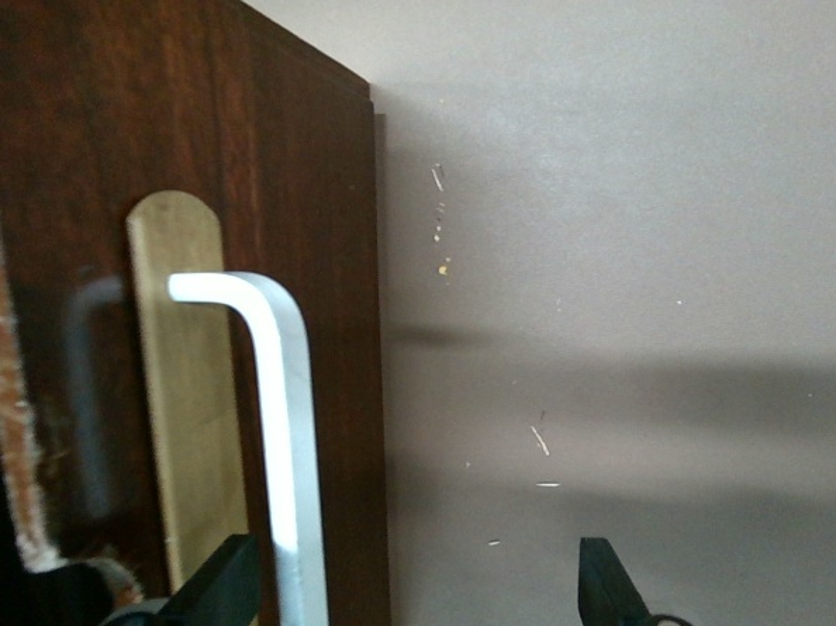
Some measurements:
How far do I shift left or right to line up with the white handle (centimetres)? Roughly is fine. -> 3 to the left
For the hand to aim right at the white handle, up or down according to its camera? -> up
